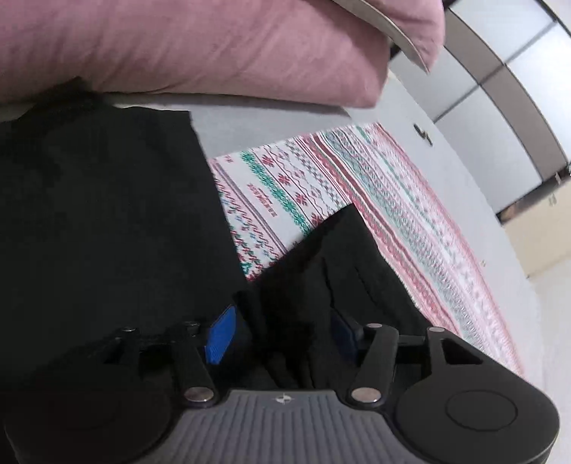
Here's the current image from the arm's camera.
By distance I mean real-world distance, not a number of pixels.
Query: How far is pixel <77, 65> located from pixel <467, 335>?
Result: roughly 23.5 inches
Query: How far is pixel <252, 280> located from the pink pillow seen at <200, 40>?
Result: roughly 8.4 inches
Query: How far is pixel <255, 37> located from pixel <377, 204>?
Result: roughly 11.2 inches
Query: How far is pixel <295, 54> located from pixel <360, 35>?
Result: roughly 4.8 inches
